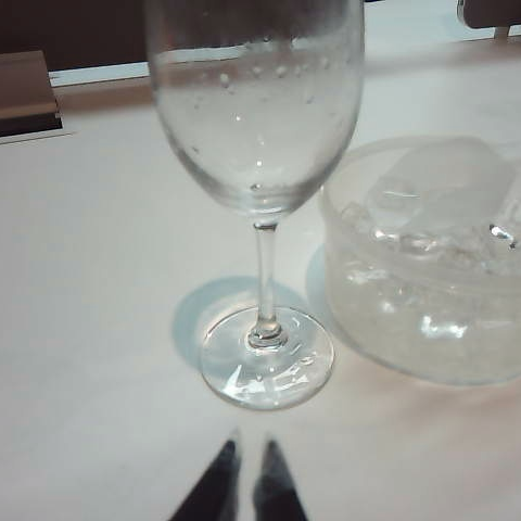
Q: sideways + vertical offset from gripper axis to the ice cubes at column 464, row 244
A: 11.3 centimeters to the right, 6.5 centimeters down
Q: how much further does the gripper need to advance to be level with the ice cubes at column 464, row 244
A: 21.9 centimeters
